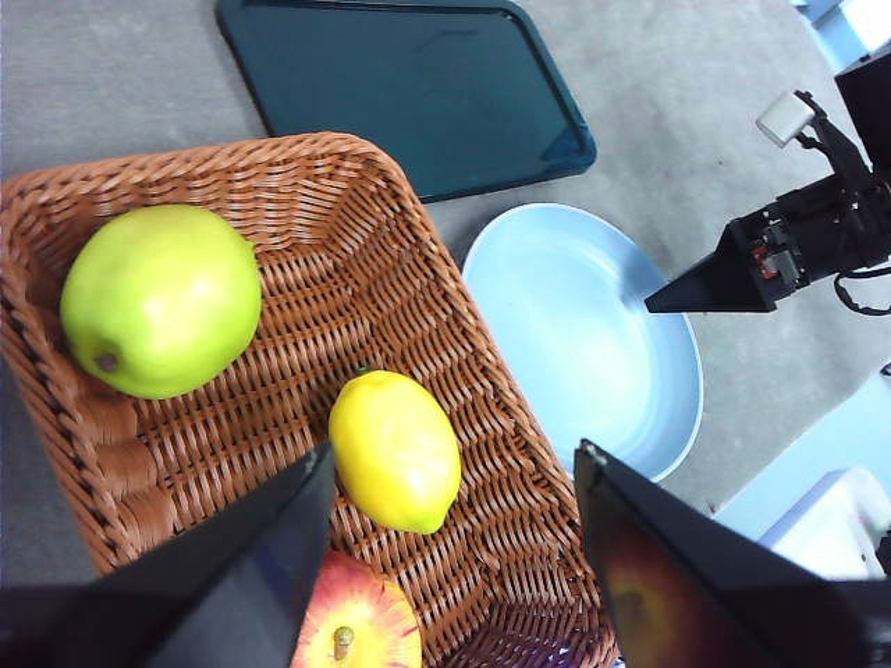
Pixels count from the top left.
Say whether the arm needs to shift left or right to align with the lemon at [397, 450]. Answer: left
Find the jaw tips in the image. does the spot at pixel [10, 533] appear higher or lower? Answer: lower
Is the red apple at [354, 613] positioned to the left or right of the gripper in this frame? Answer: left
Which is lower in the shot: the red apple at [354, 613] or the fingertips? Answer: the red apple at [354, 613]
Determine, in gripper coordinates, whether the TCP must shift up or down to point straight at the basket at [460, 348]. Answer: down
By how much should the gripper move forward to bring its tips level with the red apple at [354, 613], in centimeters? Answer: ~6.9 cm
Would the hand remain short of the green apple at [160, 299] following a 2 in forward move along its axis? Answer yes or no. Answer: yes
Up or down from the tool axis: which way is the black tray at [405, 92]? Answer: up
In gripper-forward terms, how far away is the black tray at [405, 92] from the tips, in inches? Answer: ~14.5 in
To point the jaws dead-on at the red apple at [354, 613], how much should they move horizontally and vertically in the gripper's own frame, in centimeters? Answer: left by 3.7 cm and down by 10.7 cm
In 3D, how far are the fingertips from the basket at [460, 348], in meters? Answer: ~0.202 m
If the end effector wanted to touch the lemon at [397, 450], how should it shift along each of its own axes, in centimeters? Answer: left by 2.6 cm, down by 7.3 cm and forward by 12.7 cm
